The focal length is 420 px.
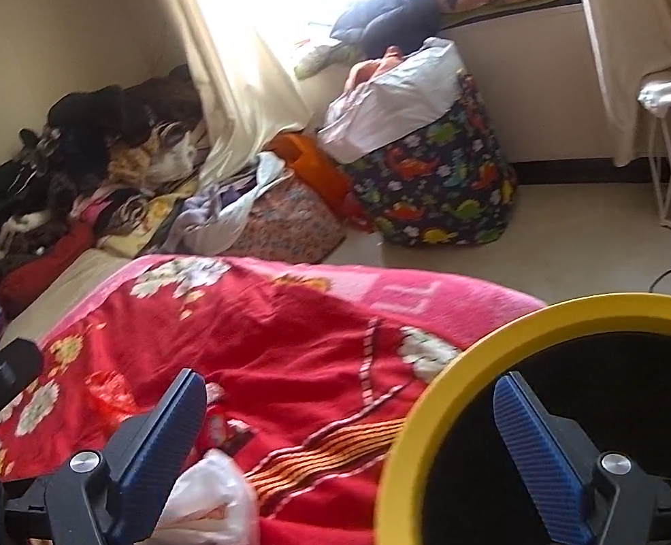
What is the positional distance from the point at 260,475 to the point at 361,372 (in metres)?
0.11

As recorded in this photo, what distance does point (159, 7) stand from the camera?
1800 millimetres

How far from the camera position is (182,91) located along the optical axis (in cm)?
179.8

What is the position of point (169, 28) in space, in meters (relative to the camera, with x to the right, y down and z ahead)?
(-0.922, -1.326, 1.871)

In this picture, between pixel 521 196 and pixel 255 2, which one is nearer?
pixel 521 196

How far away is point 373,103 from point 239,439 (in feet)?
3.22

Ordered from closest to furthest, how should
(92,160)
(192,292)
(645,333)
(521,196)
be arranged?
(645,333) → (192,292) → (521,196) → (92,160)

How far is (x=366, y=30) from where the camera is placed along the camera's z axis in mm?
1357

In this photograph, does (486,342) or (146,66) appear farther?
(146,66)

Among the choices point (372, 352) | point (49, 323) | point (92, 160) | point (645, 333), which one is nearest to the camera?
point (645, 333)

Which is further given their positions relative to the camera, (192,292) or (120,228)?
(120,228)

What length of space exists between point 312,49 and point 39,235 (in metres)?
1.41

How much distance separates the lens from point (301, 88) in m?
1.72

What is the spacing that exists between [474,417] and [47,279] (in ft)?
5.31

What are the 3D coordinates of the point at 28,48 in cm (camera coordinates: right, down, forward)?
(-187.9, -133.7, 172.8)

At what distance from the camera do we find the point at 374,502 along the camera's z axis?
0.758 feet

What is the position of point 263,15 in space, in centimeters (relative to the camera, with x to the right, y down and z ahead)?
(-32.4, -111.6, 155.4)

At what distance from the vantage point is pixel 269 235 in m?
1.47

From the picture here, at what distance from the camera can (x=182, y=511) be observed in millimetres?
207

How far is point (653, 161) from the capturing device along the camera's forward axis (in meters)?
0.91

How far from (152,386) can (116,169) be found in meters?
1.48

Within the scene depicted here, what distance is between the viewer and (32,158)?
152.2cm

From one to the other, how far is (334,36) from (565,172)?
1.08 m
